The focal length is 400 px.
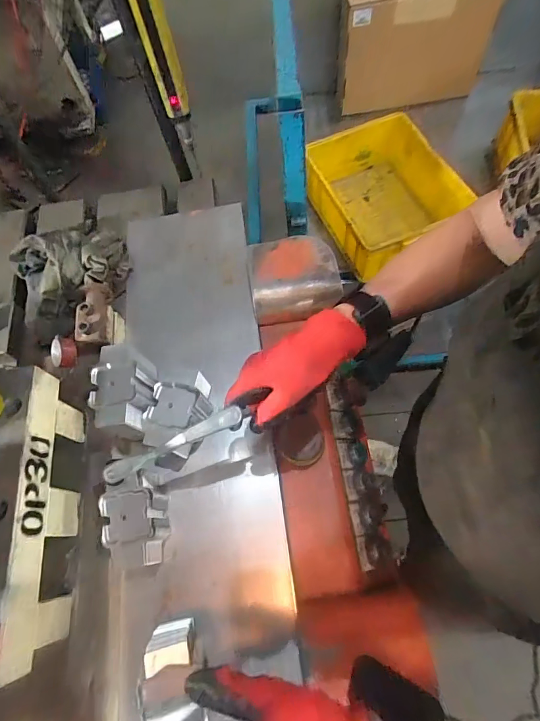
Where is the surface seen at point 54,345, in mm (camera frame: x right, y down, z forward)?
(-289, -21, 536)

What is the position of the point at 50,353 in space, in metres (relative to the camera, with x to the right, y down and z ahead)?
(-0.304, -0.010, 0.555)

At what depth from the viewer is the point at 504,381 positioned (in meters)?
0.25

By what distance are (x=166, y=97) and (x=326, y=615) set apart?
71.6 centimetres

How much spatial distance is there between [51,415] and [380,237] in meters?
0.83

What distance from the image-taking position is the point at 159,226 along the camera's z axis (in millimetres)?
676

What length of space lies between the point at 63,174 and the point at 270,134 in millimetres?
1508

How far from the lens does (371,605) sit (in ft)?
1.44

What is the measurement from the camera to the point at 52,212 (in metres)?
0.74

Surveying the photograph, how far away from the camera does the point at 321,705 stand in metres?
0.28

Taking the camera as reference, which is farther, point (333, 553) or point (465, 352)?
point (333, 553)

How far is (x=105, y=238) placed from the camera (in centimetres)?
64.0

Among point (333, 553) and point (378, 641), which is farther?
point (333, 553)

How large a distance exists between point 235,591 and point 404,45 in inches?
50.39

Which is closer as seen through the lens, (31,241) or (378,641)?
(378,641)

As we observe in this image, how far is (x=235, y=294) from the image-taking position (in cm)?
61.7

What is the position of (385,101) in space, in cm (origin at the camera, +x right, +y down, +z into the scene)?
(33.6, -75.4, 116.5)

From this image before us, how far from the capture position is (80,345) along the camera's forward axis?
1.799 feet

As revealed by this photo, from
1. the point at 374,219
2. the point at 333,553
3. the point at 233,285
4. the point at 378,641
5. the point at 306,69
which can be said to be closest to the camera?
the point at 378,641

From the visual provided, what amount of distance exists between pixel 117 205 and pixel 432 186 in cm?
68.4

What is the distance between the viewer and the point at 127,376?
47.7cm

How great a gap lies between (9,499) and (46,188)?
230.4cm

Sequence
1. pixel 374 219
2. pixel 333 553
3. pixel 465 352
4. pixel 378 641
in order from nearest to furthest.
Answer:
pixel 465 352 < pixel 378 641 < pixel 333 553 < pixel 374 219
